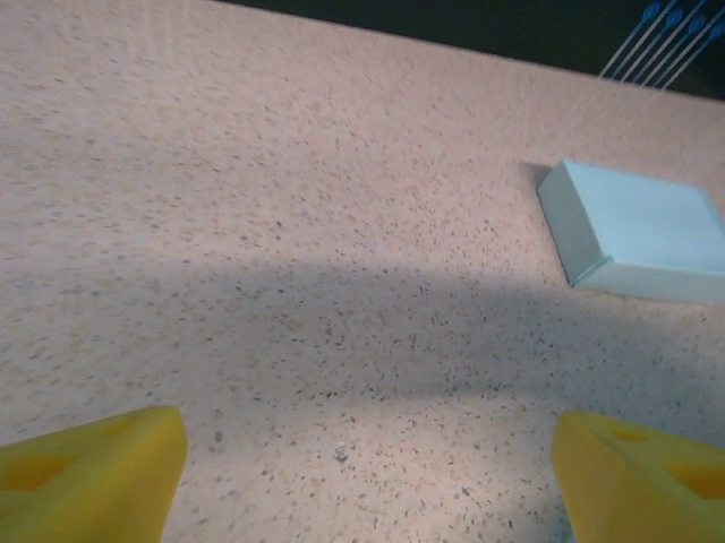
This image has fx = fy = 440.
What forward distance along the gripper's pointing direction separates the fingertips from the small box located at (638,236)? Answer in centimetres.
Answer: The approach-axis offset between the TCP and the small box located at (638,236) is 25.1 centimetres.
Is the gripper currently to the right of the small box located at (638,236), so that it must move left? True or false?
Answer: False.
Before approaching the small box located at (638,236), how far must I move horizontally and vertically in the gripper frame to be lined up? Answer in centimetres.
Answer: To center the small box located at (638,236) on the tool axis, the gripper moves 20.8 centimetres right and 5.8 centimetres down.
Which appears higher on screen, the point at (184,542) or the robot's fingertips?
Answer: In the frame, the robot's fingertips appear higher than the point at (184,542).
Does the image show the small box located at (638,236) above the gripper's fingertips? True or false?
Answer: True.
